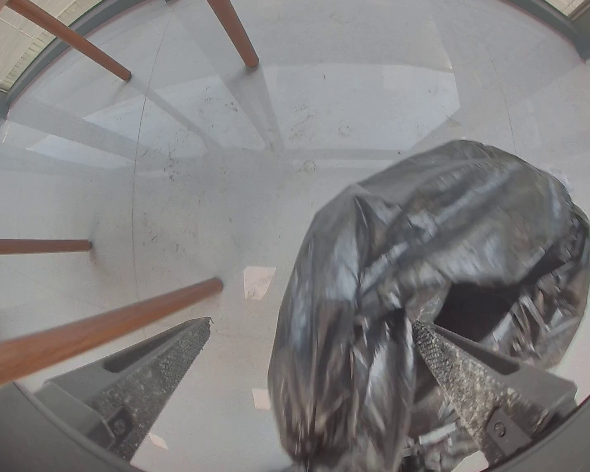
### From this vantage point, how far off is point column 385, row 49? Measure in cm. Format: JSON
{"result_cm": 28.9}

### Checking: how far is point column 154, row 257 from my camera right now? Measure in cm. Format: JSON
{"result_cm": 38.2}

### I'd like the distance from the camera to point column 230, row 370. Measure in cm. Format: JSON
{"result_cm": 37.4}

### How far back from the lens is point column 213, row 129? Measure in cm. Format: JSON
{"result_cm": 33.6}

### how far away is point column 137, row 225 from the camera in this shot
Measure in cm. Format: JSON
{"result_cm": 38.0}

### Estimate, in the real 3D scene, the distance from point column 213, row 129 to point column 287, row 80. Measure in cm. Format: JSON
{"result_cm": 15.4}

